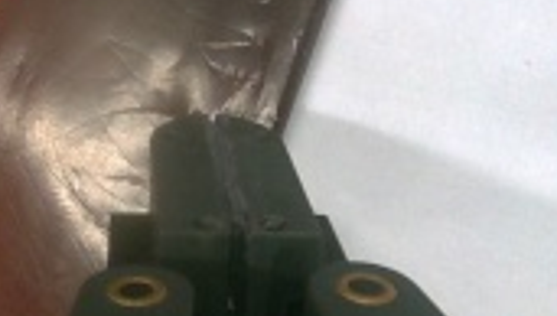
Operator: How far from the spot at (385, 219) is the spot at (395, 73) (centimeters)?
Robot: The distance is about 2.5 centimeters.
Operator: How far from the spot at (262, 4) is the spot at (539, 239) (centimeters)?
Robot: The distance is about 5.7 centimeters.
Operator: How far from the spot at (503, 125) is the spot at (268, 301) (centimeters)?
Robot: The distance is about 5.6 centimeters.
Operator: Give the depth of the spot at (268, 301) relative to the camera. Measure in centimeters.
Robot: About 7.8 centimeters.
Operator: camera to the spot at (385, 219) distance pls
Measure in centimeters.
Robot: It's roughly 11.4 centimeters from the lens.
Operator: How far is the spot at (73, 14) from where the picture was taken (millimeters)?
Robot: Its depth is about 130 millimeters.
